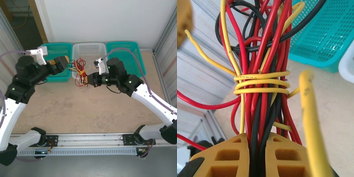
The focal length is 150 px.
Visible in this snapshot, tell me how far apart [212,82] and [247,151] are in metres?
0.673

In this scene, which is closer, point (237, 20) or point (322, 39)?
point (322, 39)

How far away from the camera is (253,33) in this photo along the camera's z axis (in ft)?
0.333

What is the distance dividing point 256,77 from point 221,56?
635mm

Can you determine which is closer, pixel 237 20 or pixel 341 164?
pixel 341 164

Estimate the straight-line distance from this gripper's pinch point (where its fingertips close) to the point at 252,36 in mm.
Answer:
70

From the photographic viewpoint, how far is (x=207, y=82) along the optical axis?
678 millimetres

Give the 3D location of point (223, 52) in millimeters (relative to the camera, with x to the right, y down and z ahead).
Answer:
(-196, -168, 667)

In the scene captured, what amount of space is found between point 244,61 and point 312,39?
1.584ft

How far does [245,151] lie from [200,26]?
0.626 metres

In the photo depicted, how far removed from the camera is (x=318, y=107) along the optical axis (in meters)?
0.399

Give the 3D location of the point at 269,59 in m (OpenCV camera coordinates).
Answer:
(0.002, -0.016, 0.083)

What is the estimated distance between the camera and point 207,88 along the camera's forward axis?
0.690 m

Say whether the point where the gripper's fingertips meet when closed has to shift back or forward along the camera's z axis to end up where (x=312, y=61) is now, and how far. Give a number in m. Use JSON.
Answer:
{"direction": "forward", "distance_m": 0.252}

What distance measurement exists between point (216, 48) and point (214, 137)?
38.6cm

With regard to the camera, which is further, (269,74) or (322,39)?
(322,39)

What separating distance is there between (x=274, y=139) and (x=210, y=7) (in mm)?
635

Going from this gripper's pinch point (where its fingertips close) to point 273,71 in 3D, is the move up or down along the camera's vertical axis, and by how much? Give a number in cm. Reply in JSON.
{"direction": "up", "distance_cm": 4.4}

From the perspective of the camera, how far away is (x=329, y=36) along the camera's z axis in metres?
0.474

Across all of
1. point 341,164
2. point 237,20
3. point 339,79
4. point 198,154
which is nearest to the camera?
point 198,154

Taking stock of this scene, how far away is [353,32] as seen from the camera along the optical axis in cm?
31.5

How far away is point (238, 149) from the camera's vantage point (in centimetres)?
7.0

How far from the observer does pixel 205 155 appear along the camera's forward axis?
0.212 feet

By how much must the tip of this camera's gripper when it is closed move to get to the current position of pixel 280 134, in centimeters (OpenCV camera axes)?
(1.5, -0.2, 0.4)

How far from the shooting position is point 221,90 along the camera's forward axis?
738mm

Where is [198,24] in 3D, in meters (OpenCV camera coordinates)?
(-0.268, -0.255, 0.562)

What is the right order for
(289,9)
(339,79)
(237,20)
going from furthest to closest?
1. (237,20)
2. (339,79)
3. (289,9)
